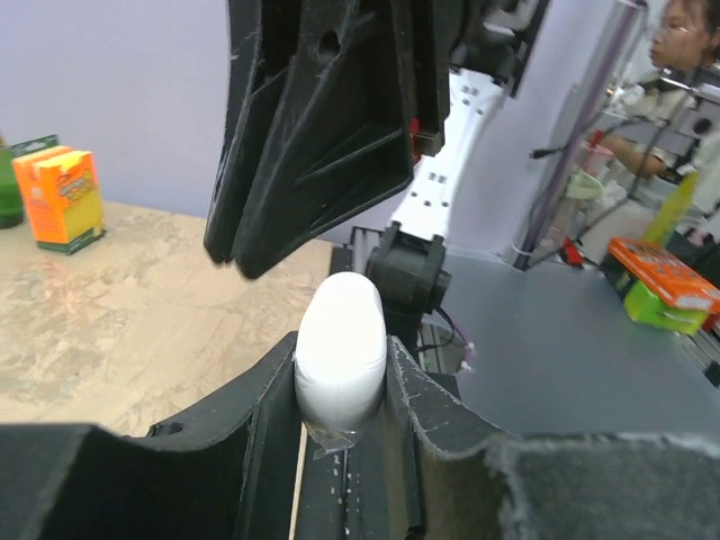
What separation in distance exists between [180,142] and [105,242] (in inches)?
7.98

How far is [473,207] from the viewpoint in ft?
2.48

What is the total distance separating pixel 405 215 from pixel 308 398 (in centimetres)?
36.5

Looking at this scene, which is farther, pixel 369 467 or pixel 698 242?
pixel 698 242

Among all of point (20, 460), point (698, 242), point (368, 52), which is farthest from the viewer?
point (698, 242)

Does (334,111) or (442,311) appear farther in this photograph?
(442,311)

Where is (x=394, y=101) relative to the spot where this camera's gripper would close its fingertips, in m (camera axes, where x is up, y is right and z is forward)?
(0.087, 0.018, 0.010)

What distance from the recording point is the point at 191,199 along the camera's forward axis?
0.75 m

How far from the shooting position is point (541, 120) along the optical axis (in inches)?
26.62

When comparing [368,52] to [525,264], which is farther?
[525,264]

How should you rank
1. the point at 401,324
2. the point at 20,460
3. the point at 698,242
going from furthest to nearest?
the point at 698,242 > the point at 401,324 > the point at 20,460

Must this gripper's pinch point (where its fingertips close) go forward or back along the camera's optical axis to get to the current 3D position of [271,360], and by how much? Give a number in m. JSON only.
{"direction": "back", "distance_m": 0.036}

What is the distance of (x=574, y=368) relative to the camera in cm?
57.4

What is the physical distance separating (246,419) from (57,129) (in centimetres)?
81.5

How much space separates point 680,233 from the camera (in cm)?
175.5

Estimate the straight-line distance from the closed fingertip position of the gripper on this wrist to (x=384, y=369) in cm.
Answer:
3.6

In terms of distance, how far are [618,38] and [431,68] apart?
0.58 m

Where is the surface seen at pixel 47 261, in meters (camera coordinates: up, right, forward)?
(0.015, -0.402, 0.546)

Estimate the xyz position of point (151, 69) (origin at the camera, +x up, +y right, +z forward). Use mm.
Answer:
(302, -320, 642)

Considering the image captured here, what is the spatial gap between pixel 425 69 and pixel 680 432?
1.824ft

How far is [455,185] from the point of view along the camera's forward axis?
0.46m

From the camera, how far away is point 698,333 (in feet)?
2.28

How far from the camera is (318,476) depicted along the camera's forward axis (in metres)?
0.38

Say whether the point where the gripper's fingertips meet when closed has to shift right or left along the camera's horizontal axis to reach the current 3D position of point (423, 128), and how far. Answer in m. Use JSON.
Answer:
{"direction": "right", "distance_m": 0.032}

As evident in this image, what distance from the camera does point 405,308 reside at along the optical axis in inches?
18.65

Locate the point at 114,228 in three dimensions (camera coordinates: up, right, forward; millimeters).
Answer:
(65, -370, 636)

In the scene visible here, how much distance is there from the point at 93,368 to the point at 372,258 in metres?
0.30
